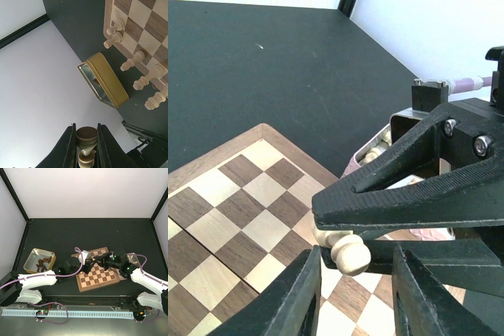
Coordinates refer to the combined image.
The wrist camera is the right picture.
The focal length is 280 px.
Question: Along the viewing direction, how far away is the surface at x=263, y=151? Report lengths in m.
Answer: 0.299

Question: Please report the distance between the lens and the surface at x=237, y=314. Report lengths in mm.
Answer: 56

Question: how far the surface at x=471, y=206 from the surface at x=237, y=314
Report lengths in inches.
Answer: 2.6

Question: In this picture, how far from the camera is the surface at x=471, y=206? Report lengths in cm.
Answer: 7.7

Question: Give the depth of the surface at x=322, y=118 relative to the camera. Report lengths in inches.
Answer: 16.0

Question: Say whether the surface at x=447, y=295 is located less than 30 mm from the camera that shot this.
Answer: No.

